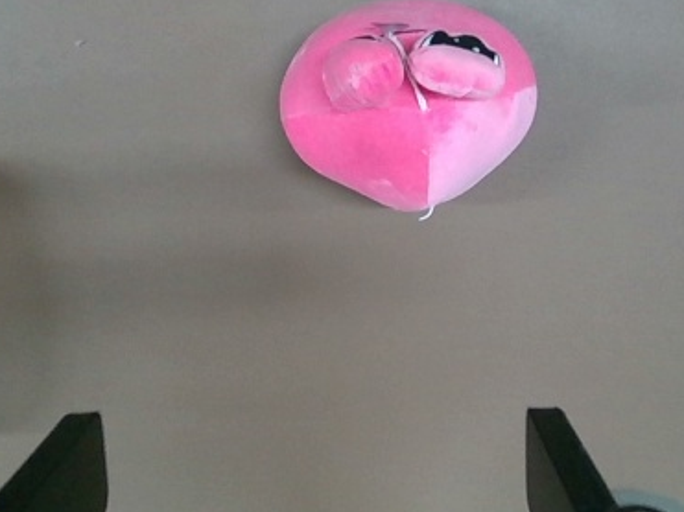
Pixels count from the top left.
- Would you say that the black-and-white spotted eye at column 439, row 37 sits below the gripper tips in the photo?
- No
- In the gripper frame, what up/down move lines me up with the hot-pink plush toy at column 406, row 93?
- Up by 6.9 centimetres
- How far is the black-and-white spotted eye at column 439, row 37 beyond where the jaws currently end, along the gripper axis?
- 28.2 centimetres
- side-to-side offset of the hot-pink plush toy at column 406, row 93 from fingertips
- Right by 4.0 centimetres
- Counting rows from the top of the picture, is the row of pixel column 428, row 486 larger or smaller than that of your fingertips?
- Larger
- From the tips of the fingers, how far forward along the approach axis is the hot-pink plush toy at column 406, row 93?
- 28.7 centimetres
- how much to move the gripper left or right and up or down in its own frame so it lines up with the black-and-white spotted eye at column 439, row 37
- Right by 5.9 centimetres, then up by 10.3 centimetres
